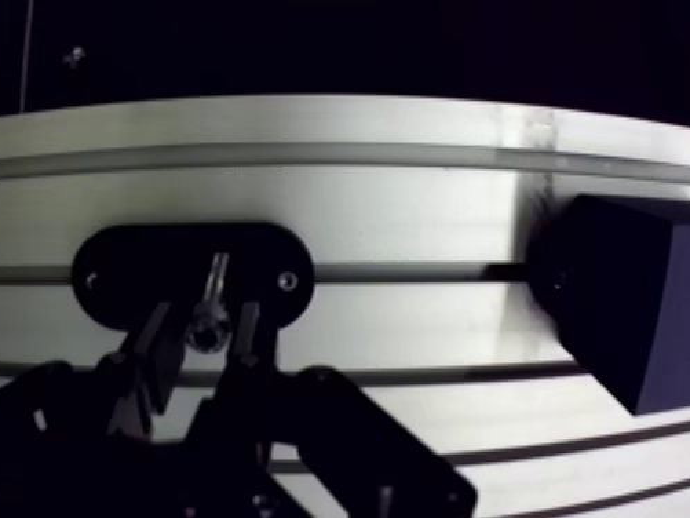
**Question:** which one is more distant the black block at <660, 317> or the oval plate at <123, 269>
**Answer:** oval plate

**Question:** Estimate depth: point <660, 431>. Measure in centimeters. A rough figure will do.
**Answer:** 27

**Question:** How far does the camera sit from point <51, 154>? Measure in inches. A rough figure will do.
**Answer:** 8

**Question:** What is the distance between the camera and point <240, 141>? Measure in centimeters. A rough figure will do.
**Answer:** 21

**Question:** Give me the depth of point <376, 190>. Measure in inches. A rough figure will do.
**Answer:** 9

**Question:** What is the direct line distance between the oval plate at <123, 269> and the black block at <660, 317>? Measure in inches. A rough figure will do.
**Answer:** 8

